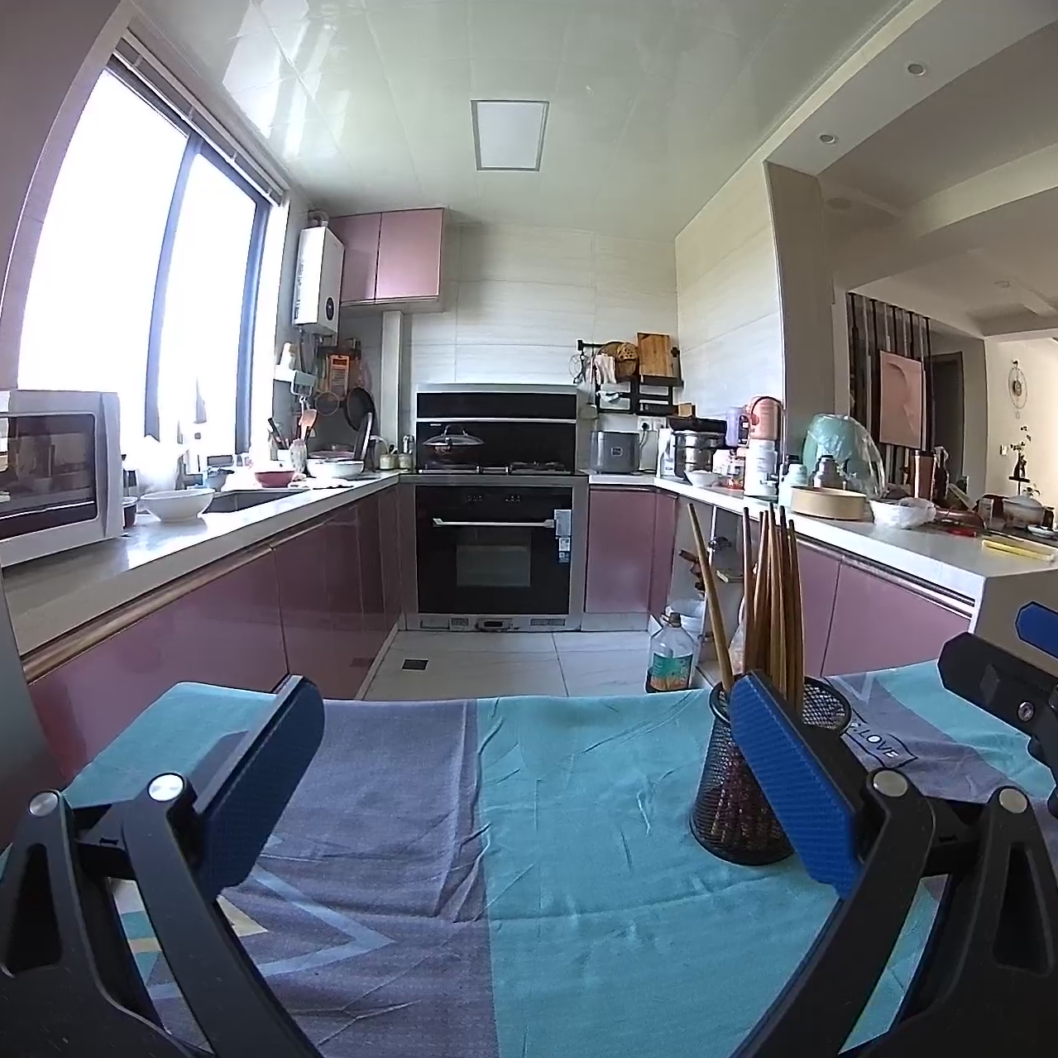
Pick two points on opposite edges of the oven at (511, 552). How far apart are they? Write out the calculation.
True size ≈ 83.5 cm
Opposite edges: (408, 552), (584, 553)
Size in pixels = √((584 − 408)² + (553 − 552)²) = 176 px
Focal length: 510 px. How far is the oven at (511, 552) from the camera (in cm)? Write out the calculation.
Depth = focal length × true size ÷ size in pixels = 510 × 83.5 ÷ 176 = 242.0 cm
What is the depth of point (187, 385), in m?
1.53
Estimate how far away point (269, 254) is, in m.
1.87
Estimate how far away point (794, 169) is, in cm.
146.3
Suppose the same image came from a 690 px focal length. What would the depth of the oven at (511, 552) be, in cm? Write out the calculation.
Depth = focal length × true size ÷ size in pixels = 690 × 83.5 ÷ 176 = 327.4 cm
